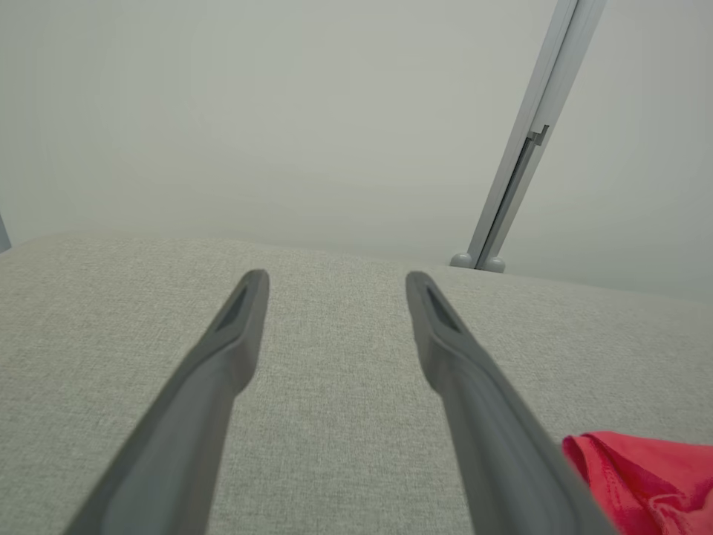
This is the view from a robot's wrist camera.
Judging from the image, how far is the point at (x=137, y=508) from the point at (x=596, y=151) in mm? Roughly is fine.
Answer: Around 773mm, point to point.
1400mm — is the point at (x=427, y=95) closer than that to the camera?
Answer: yes
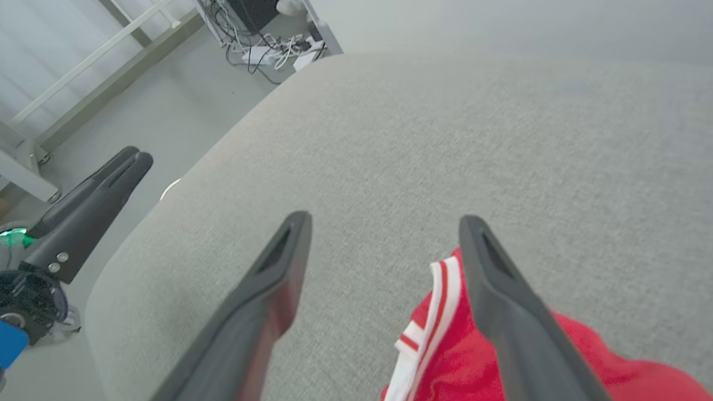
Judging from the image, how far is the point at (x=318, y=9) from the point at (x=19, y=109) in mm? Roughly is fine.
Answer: Around 2832mm, point to point.
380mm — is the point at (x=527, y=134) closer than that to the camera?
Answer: yes
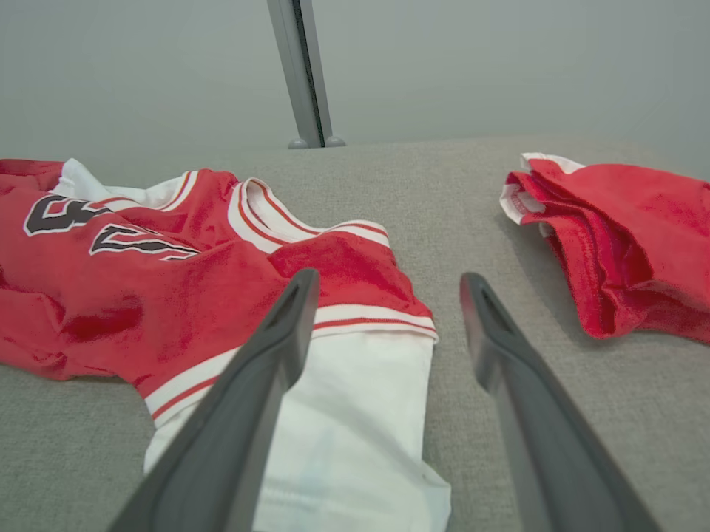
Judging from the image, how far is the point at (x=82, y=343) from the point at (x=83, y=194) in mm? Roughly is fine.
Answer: Around 149mm, point to point.
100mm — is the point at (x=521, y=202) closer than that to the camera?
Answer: no
